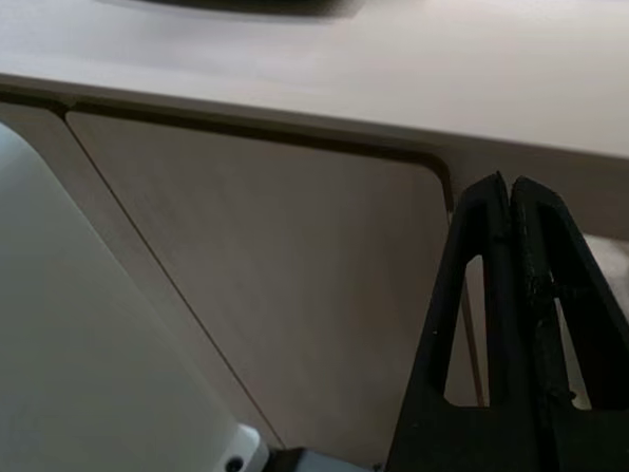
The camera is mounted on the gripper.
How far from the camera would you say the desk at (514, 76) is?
approx. 553 millimetres

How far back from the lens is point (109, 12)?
approx. 783 millimetres

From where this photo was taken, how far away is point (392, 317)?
approx. 767 millimetres

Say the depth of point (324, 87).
approx. 606 millimetres

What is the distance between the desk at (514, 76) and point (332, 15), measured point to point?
approx. 212 millimetres

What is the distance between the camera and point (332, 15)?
approx. 683 millimetres

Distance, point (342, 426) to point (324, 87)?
approx. 645 millimetres

